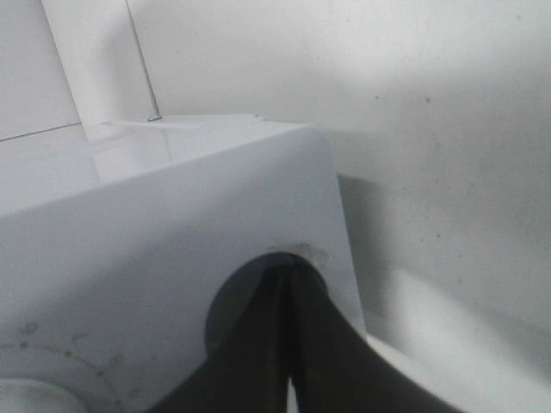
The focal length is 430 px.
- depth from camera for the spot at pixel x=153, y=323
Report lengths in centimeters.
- Looks like 9 cm.
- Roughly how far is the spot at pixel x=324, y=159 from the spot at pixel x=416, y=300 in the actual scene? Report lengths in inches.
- Somewhere around 2 in.
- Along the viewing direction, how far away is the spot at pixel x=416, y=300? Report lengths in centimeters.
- The spot at pixel x=416, y=300 sits about 12 cm away.
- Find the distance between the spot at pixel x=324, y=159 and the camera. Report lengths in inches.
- Approximately 4 in.
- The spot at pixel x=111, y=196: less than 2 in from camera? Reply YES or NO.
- NO
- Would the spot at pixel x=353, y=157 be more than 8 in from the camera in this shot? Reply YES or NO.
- NO
